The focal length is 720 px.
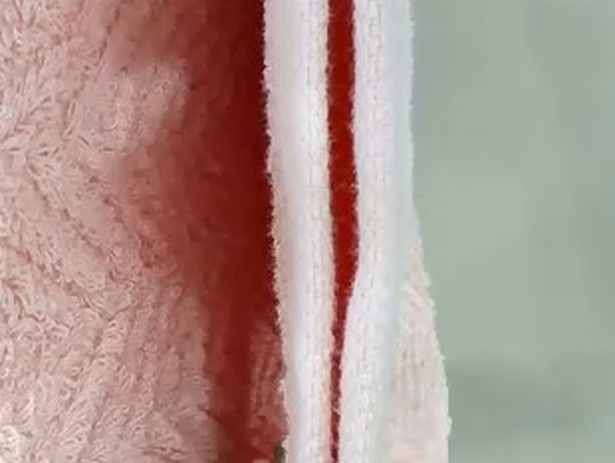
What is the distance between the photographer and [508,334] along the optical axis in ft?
1.649

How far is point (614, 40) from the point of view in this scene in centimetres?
46.1

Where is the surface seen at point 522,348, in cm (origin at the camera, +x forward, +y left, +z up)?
(50.2, -15.6, -8.4)

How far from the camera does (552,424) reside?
0.506m

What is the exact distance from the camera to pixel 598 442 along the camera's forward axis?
1.648 ft

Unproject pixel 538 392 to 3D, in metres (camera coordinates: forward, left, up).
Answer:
(0.504, -0.171, -0.117)

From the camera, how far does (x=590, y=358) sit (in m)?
0.495

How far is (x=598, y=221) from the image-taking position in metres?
0.481

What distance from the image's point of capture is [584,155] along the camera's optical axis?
0.477 m

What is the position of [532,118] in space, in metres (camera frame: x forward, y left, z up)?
(0.479, -0.155, 0.080)

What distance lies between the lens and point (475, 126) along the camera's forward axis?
19.15 inches

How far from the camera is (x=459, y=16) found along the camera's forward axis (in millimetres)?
477
